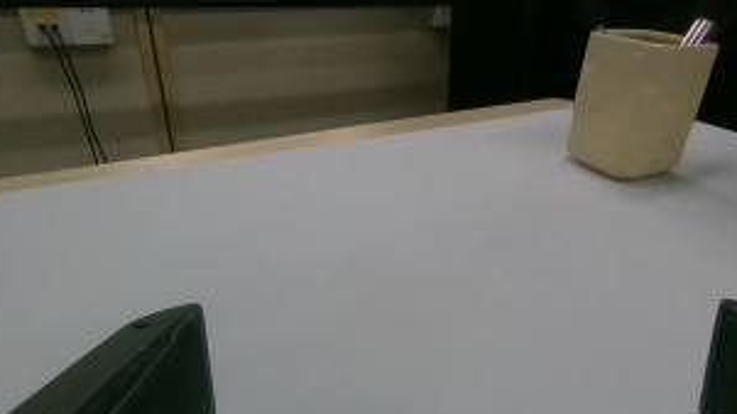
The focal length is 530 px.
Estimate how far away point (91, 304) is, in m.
0.266
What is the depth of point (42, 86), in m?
1.205
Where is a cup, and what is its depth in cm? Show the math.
Location: (642, 74)
Edges: (578, 90), (693, 118)
Size in the image = sqrt((693 - 578)**2 + (118 - 90)**2) = 118 px
True size ~ 9.5 cm
Distance from the camera = focal length * true size / size in the image = 530 * 9.5 / 118 = 42.7 cm
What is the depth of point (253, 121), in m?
1.559
